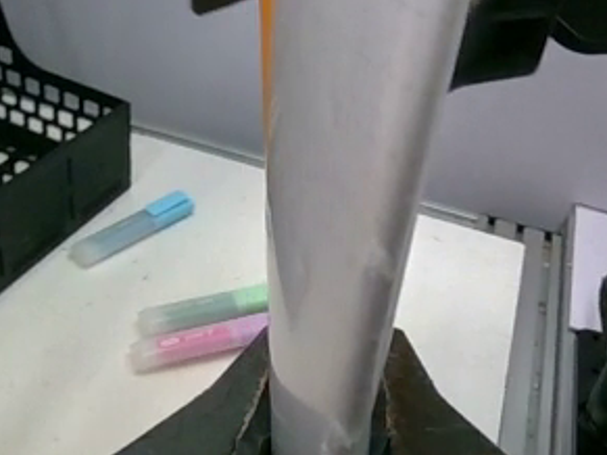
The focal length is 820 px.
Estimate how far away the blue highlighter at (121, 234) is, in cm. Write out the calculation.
Physical span ~ 11.4 cm
Opposite edges: (74, 259), (191, 199)
Span in pixels = sqrt((191 - 74)**2 + (259 - 199)**2) = 131 px
Distance = focal length * physical span / span in pixels = 820 * 11.4 / 131 = 71.4 cm
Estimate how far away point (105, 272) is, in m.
0.657
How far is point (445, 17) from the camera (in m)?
0.069
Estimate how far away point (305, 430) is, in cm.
9.1
